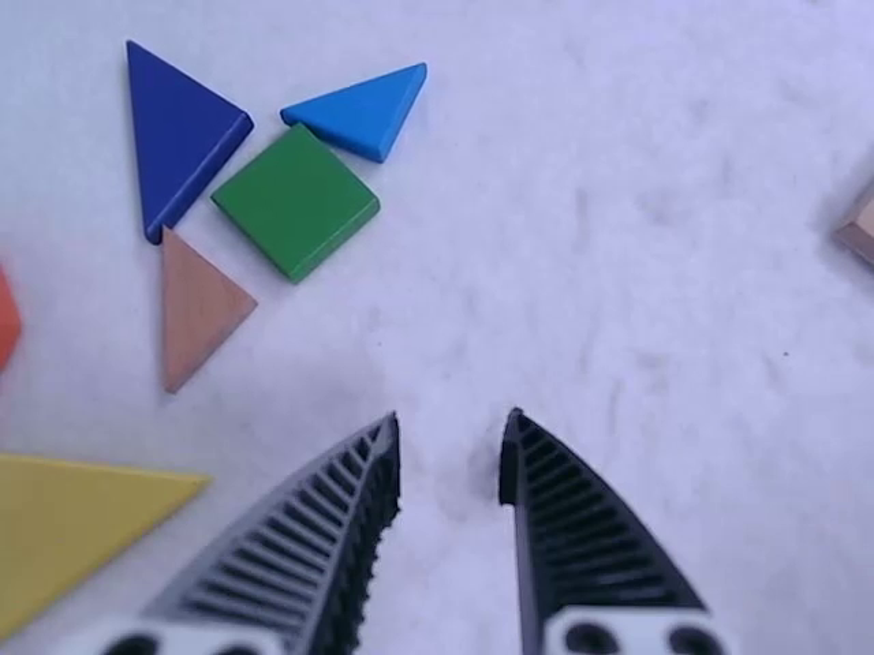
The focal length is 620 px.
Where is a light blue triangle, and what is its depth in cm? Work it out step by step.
Location: (359, 116)
Opposite edges: (352, 86), (377, 162)
Size in the image = sqrt((377 - 352)**2 + (162 - 86)**2) = 80 px
Real size ~ 2.6 cm
Depth = focal length * real size / size in the image = 620 * 2.6 / 80 = 20.1 cm
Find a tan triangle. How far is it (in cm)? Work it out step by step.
Location: (205, 303)
Opposite edges: (164, 310), (253, 309)
Size in the image = sqrt((253 - 164)**2 + (310 - 309)**2) = 89 px
Real size ~ 2.5 cm
Depth = focal length * real size / size in the image = 620 * 2.5 / 89 = 17.4 cm
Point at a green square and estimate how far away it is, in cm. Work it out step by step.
Location: (295, 198)
Opposite edges: (255, 158), (339, 245)
Size in the image = sqrt((339 - 255)**2 + (245 - 158)**2) = 121 px
Real size ~ 3.7 cm
Depth = focal length * real size / size in the image = 620 * 3.7 / 121 = 19.0 cm
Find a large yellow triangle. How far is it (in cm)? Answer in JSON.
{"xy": [68, 512], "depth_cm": 16.6}
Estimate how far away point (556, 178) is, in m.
0.192
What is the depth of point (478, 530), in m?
0.170
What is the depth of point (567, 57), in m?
0.201
